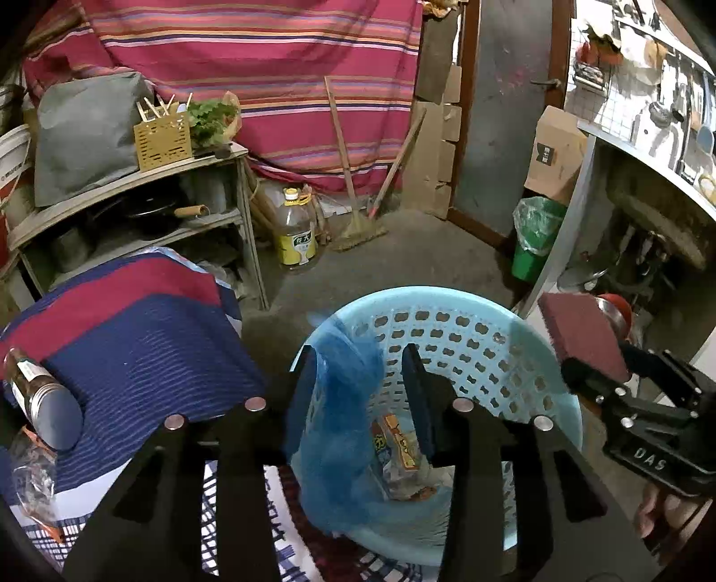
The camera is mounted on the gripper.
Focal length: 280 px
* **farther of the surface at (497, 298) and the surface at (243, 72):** the surface at (497, 298)
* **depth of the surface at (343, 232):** 52 in
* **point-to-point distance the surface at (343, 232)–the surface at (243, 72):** 34 in
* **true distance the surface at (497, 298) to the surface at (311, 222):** 33 in
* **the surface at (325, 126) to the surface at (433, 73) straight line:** 28 in
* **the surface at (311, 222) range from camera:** 42 in
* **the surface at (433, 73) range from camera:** 46 in
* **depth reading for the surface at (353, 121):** 46 in
